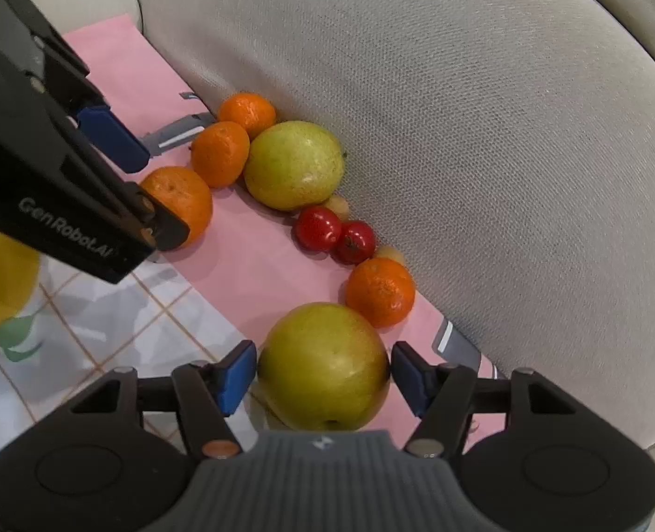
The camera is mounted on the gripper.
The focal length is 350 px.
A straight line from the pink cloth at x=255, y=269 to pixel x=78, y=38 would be 12 in long.
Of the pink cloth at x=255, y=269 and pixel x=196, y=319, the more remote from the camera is the pink cloth at x=255, y=269.
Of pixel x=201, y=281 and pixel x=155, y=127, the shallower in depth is pixel x=201, y=281.
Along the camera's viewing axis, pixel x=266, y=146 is 8 in out.
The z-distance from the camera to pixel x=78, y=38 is 9 in.
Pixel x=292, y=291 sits 8 in from the camera.
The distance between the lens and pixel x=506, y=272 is 8 in.
